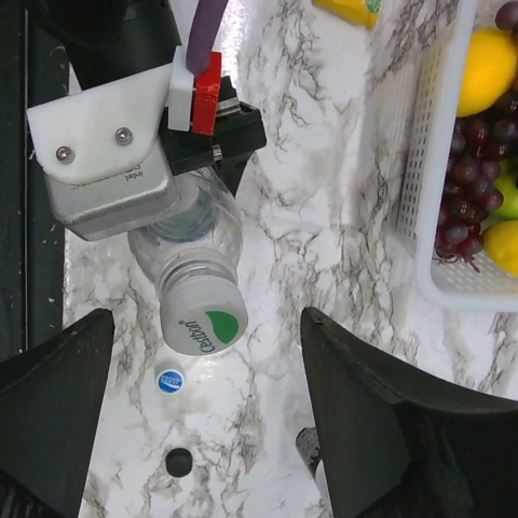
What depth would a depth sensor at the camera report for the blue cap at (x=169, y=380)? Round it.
0.43 metres
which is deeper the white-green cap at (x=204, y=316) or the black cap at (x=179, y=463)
the black cap
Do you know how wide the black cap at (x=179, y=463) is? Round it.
0.03 metres
